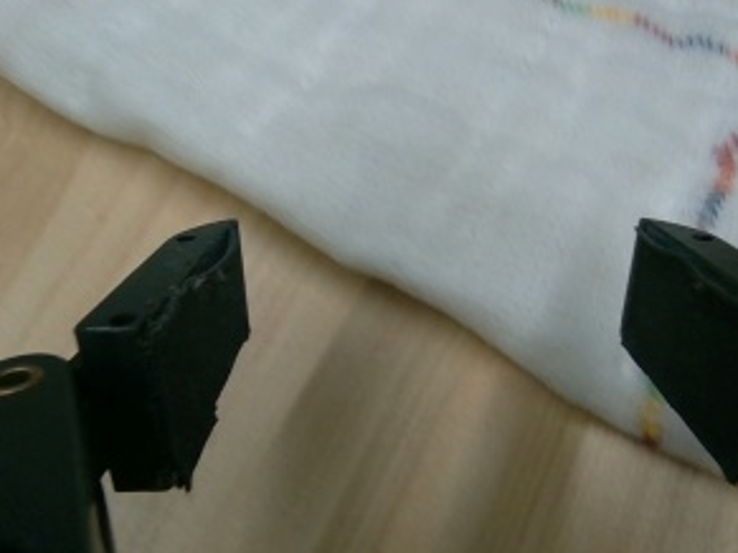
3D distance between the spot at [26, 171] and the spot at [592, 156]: 14.9 centimeters
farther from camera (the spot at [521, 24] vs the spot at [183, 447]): The spot at [521, 24]
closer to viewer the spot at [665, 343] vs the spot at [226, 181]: The spot at [665, 343]
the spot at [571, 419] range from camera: 11.7 centimeters
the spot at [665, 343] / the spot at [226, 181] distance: 10.5 centimeters
